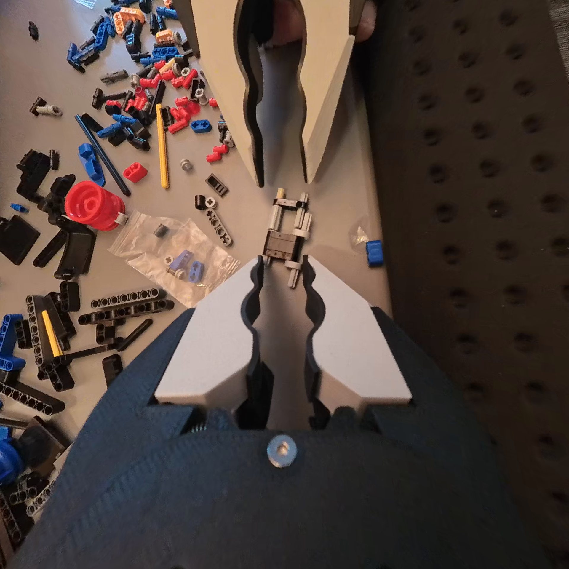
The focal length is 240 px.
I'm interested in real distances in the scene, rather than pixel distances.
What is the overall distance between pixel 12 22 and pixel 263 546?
459 mm

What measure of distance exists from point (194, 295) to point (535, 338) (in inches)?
7.33

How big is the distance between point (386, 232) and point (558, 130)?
93mm

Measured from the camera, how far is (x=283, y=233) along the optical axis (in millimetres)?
154

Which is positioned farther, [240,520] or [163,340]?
[163,340]

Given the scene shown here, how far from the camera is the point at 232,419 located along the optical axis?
0.190 feet

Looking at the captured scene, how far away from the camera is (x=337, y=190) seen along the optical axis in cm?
15.7

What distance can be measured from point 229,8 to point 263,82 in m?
0.08

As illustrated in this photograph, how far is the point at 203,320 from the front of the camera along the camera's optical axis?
0.09 metres

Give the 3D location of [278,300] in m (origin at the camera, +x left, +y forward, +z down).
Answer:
(0.004, 0.155, 0.010)

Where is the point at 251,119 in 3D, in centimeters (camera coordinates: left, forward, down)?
(1.8, 13.2, -9.1)

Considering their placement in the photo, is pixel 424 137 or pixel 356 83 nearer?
pixel 424 137

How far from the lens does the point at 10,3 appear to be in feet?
0.81

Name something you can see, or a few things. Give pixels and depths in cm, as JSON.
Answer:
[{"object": "black dimpled mat", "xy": [461, 215], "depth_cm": 12.2}, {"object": "grey table", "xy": [332, 197], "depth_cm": 15.7}, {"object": "red wheel", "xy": [92, 209], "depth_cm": 17.9}, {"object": "yellow axle", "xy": [162, 144], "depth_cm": 18.3}]

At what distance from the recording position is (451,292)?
118 mm

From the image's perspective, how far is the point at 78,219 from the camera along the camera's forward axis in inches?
6.66

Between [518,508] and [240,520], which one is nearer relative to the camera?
[240,520]

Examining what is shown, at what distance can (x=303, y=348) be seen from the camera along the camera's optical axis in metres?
0.15
